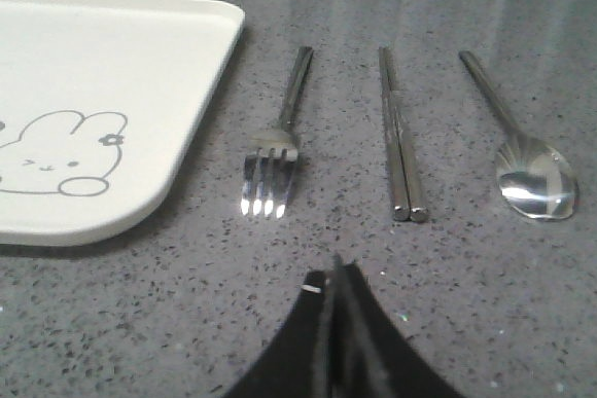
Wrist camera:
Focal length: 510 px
Q1. The tray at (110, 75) is the target. How far do I shift sideways and vertically to align?
A1. Correction is 13 centimetres to the left and 2 centimetres up.

Q2. Find the left/right offset of the fork at (271, 163) relative to the tips of the gripper.
A2. My estimate is 3 centimetres to the left.

Q3. What distance separates the tray from the camera?
A3. It's 31 centimetres away.

